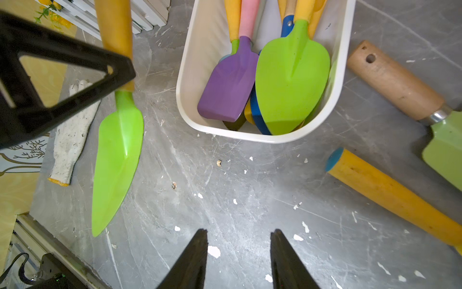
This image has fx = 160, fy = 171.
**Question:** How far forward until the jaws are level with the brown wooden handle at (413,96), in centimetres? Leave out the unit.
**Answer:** 7.6

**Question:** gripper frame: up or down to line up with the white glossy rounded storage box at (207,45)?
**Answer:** up

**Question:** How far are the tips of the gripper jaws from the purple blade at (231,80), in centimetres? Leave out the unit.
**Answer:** 16.2

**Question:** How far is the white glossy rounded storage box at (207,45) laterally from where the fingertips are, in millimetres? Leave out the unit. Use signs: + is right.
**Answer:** -36

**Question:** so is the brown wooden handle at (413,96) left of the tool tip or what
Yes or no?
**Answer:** no

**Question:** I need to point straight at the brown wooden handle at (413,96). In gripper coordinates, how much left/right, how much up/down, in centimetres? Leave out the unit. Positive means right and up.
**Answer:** [14.8, 6.1]

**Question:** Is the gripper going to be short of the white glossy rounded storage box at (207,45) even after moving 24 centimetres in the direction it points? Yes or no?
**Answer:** no

